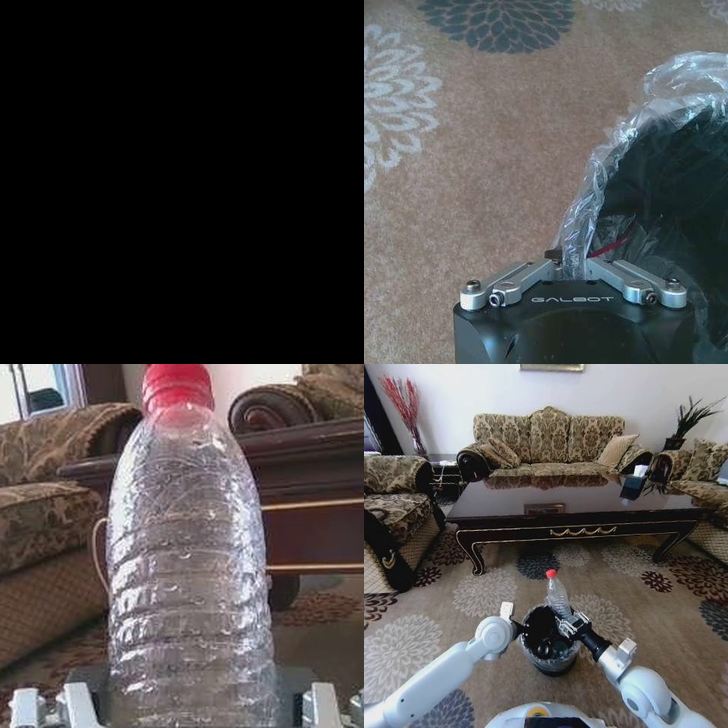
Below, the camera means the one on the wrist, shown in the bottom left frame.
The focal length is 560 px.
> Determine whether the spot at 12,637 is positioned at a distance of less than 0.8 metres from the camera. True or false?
false
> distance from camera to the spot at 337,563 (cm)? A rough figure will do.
79
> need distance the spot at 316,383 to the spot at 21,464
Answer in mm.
1076
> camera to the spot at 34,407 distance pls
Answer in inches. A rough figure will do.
126
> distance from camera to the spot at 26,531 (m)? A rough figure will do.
1.33
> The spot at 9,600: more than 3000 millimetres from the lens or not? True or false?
false
